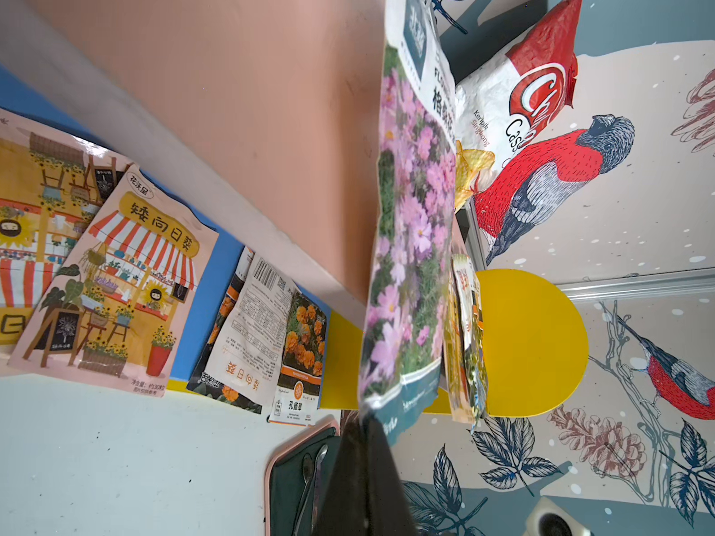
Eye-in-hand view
pixel x=316, y=376 vs pixel x=532, y=481 closest	pixel x=316, y=376
estimated 3D distance, pixel x=63, y=169 to pixel x=532, y=481	911 mm
pixel x=411, y=435 farther than pixel x=63, y=169 by	578 mm
pixel x=711, y=62 or pixel x=555, y=492 farther away	pixel x=555, y=492
lens-to-pixel x=4, y=407 distance	297 mm
distance pixel x=711, y=62 to pixel x=4, y=407	829 mm
